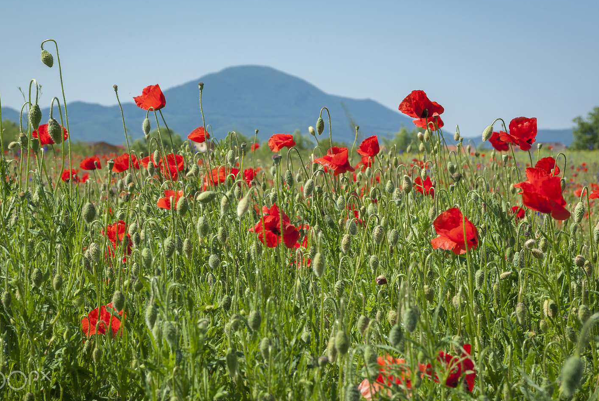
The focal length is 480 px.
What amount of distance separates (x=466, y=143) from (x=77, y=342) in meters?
2.95

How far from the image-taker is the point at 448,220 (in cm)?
183

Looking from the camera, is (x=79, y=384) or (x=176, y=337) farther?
(x=79, y=384)

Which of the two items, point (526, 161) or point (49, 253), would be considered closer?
point (49, 253)

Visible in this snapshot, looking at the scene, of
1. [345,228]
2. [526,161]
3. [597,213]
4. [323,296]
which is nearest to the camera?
[323,296]

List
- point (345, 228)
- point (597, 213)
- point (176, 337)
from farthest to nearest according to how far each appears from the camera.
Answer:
point (597, 213) > point (345, 228) > point (176, 337)

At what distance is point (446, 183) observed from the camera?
3192mm

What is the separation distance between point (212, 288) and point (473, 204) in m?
1.56

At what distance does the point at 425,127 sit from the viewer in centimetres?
275

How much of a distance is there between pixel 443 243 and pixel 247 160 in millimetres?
4750

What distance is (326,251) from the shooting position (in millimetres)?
2323

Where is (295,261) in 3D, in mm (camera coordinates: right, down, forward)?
(-20, 296, 2312)

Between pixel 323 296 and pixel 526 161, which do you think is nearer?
pixel 323 296

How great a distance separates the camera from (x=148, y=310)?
50.5 inches

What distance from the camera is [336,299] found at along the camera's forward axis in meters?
1.82

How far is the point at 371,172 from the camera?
10.2ft

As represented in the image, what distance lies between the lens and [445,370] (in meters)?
1.27

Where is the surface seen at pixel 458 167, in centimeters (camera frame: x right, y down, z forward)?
(93, -19, 281)

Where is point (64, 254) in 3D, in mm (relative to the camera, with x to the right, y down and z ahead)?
(-1022, 237, 2038)

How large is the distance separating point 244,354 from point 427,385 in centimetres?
55

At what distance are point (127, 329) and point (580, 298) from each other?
1.61m

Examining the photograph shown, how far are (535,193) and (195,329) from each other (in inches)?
49.7

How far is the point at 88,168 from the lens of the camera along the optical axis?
3.56m
